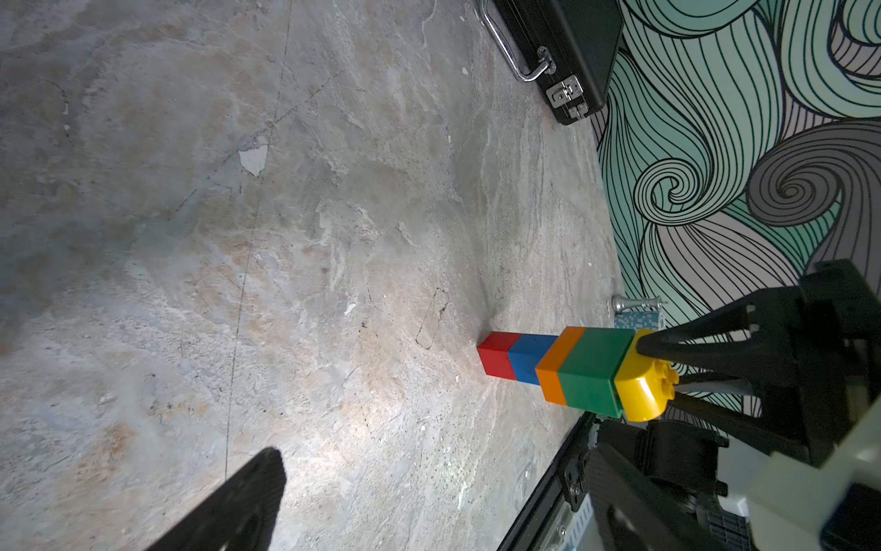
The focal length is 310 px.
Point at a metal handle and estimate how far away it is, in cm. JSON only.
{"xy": [546, 67], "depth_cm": 39.6}
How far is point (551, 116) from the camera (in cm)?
46.1
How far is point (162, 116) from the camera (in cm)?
17.4
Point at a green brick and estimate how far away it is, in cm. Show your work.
Position in the image: (588, 370)
Endpoints: (587, 410), (600, 328)
Span in pixels = √((600 - 587)² + (410 - 328)²) = 83 px
Real span ≈ 6.6 cm
Distance = focal length · real span / span in pixels = 310 · 6.6 / 83 = 24.7 cm
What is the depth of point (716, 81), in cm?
48.9
